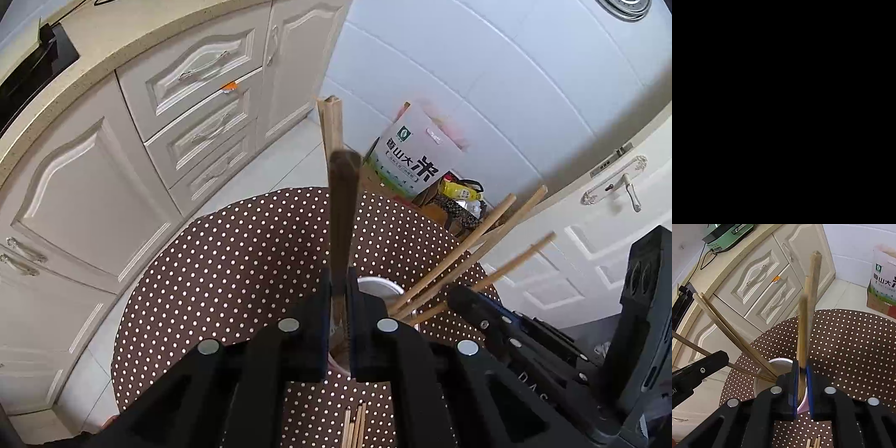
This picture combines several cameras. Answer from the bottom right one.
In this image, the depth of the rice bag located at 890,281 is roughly 561 millimetres.
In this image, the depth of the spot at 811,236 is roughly 701 millimetres.
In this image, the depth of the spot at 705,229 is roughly 666 millimetres.
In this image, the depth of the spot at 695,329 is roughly 520 millimetres.
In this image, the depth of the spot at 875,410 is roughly 53 millimetres.
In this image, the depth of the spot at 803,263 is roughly 789 millimetres.
